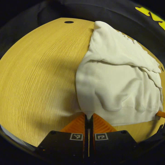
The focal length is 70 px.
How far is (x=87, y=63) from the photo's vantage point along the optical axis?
6.48 inches

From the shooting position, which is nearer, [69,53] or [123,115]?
[123,115]

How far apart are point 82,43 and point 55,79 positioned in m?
0.150

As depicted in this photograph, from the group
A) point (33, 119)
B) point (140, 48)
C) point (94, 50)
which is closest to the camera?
point (33, 119)

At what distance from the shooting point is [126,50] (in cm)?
20.0

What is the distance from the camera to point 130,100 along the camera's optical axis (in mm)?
149

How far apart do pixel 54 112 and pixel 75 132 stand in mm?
67

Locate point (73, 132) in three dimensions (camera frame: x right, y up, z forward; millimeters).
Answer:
(-14, -75, 75)

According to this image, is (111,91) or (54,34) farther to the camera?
(54,34)

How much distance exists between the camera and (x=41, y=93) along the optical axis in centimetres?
13.1

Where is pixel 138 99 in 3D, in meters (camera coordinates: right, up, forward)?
(0.151, -0.052, 0.149)

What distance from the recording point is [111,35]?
19.0cm

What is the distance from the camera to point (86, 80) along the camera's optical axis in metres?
0.149

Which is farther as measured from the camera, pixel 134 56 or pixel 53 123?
pixel 134 56

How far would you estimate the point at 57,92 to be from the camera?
14.0 cm

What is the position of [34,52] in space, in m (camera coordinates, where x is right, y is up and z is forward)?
(-0.139, 0.096, 0.159)

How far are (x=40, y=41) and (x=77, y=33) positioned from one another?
0.140m

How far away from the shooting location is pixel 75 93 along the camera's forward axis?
14.5 cm

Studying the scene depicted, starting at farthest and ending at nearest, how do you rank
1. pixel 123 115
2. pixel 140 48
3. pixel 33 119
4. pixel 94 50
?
1. pixel 140 48
2. pixel 94 50
3. pixel 123 115
4. pixel 33 119

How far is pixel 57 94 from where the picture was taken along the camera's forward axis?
13.8 cm

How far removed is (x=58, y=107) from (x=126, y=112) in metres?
0.154

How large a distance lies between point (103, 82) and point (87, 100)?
0.181ft

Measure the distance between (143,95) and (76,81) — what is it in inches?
7.83
